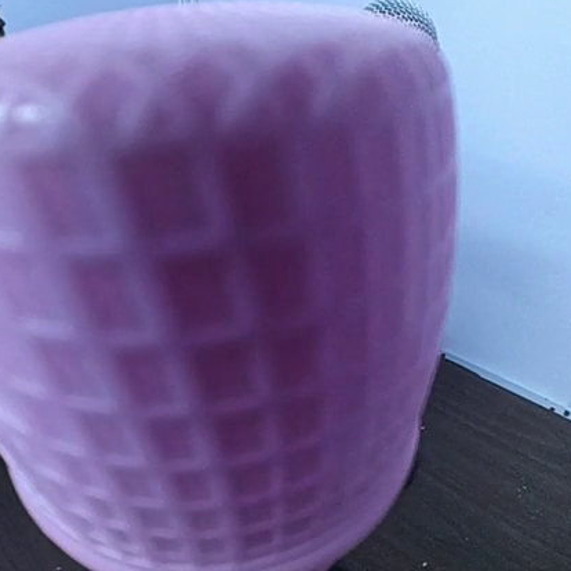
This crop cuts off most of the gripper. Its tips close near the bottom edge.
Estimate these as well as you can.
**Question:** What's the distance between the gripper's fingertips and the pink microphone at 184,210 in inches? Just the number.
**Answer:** 3.3

